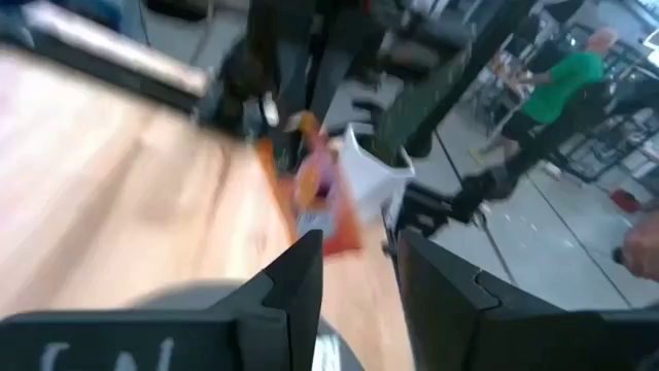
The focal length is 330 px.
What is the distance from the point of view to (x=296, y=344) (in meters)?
0.065

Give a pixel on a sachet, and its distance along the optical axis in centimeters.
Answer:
(328,191), 15.9 centimeters

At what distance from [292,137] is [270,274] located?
0.347 ft

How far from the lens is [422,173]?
3030 mm

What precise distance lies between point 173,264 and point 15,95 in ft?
1.152

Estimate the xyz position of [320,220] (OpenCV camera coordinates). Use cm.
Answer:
(-0.5, 1.5, 16.0)

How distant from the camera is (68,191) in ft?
1.349

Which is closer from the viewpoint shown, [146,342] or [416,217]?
[146,342]

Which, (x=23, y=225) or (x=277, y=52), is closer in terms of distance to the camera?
(x=277, y=52)

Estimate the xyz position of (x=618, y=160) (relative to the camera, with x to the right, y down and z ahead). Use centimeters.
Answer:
(403.8, -40.0, 465.3)

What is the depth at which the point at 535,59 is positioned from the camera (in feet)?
15.125

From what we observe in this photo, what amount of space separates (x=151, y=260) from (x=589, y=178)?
603.0cm

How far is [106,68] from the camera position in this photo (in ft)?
1.956

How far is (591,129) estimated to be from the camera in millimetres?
626

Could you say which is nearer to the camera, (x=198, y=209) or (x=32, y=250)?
(x=32, y=250)

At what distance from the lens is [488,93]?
5.054 meters

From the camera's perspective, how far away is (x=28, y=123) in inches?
17.84
